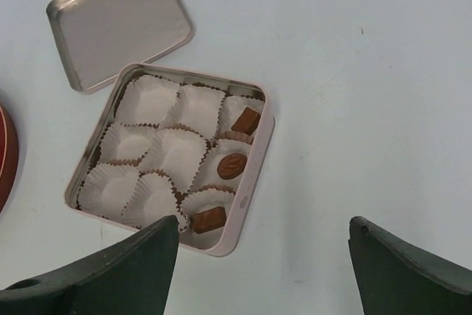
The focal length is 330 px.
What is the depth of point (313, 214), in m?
0.35
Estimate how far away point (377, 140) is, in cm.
36.5
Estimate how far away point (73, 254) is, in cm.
38.2
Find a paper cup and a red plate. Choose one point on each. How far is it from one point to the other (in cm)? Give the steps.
Paper cup: at (106, 191), depth ≈ 38.8 cm
Red plate: at (2, 136), depth ≈ 44.2 cm
Difference in the image plane ≈ 18.2 cm
Depth difference = 44.2 − 38.8 = 5.4 cm
Distance = √(difference in the image plane² + depth difference²) = √(18.2² + 5.4²) = 19.0 cm
